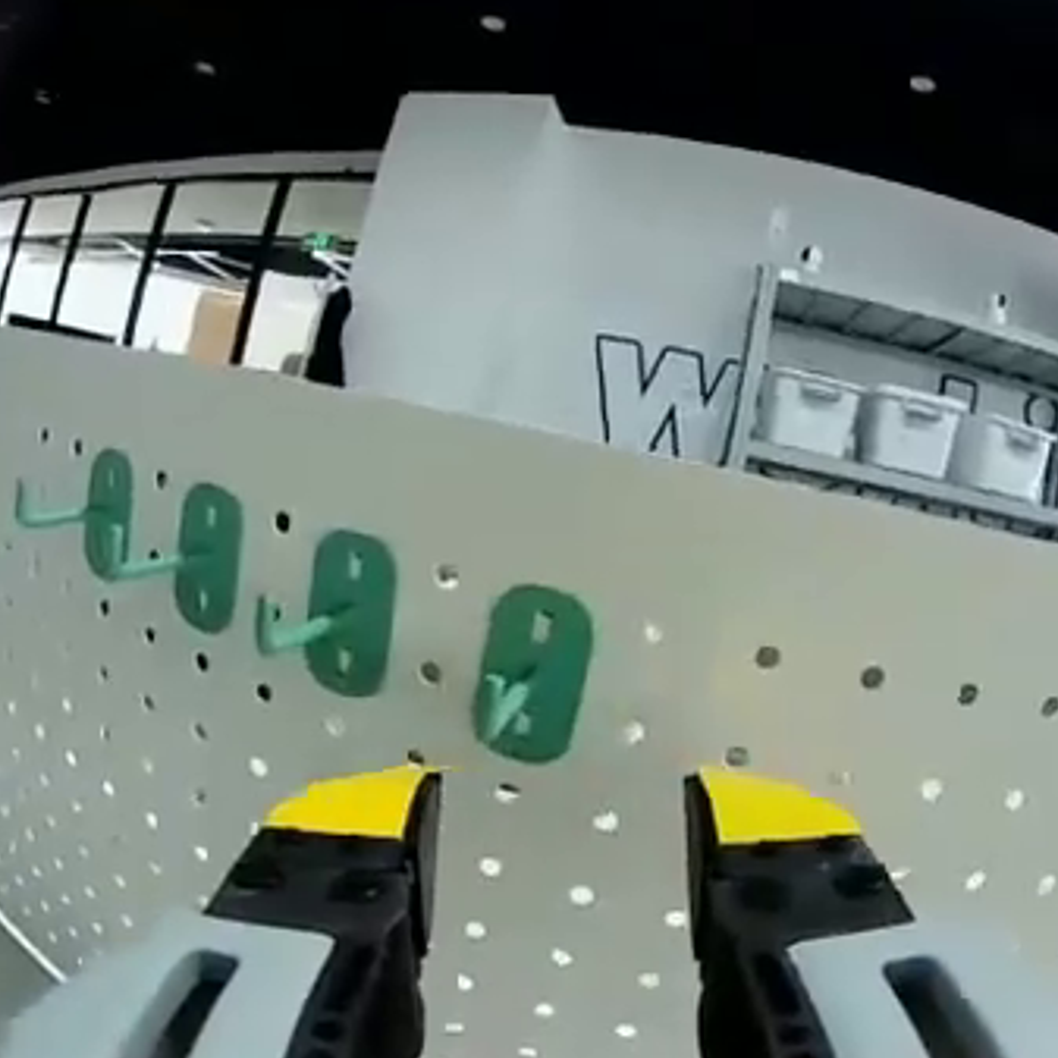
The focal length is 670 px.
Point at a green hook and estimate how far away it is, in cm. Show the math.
Location: (532, 673)
Edge pixels: (483, 663), (584, 684)
Size in the image = √((584 − 483)² + (684 − 663)²) = 103 px
True size ≈ 2.5 cm
Depth = focal length × true size ÷ size in the image = 670 × 2.5 ÷ 103 = 16.3 cm
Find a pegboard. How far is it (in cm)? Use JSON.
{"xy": [1012, 824], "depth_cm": 12.0}
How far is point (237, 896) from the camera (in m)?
0.062
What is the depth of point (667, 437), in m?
2.631
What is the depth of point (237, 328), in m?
3.606
